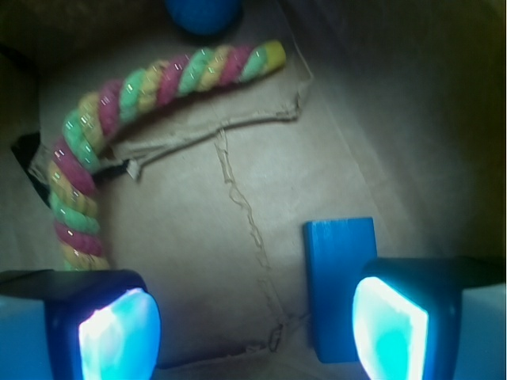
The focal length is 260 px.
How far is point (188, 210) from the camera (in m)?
0.136
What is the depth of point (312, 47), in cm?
13.8
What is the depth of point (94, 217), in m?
0.118
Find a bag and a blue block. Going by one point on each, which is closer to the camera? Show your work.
Bag: at (198, 229), depth ≈ 13.5 cm
Blue block: at (339, 268), depth ≈ 11.3 cm
Compare the depths: 11.3 < 13.5
Closer to the camera: blue block
